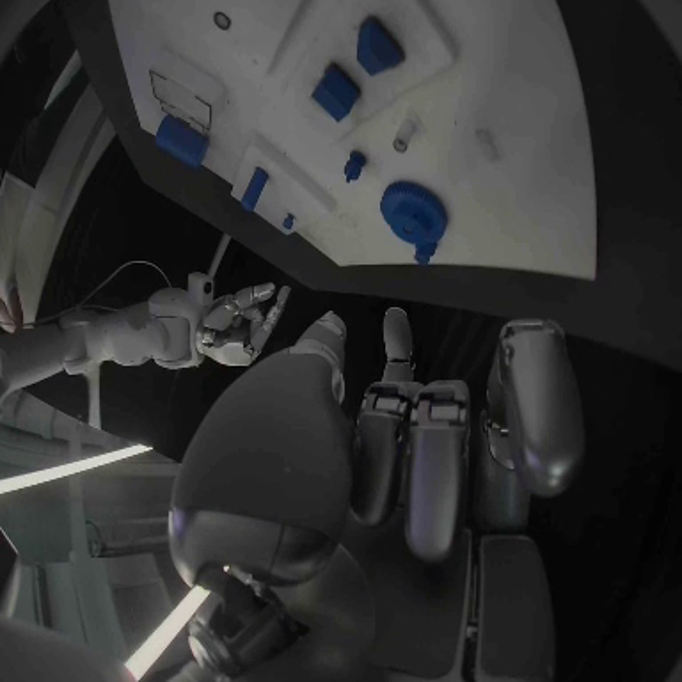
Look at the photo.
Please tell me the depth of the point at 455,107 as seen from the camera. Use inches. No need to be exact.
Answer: 4 in
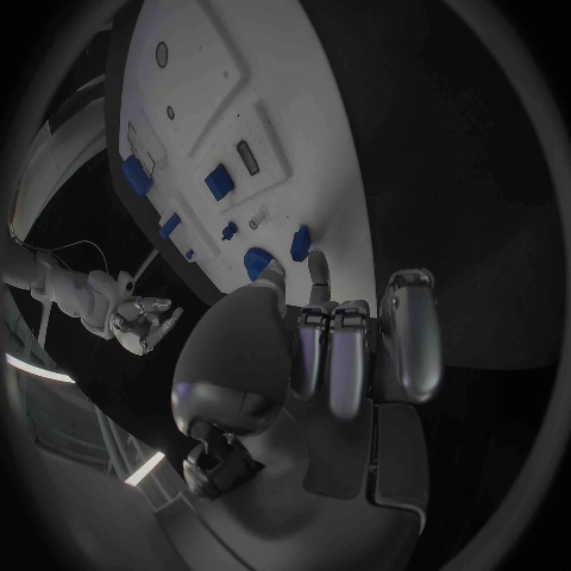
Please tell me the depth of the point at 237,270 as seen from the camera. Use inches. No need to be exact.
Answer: 12 in
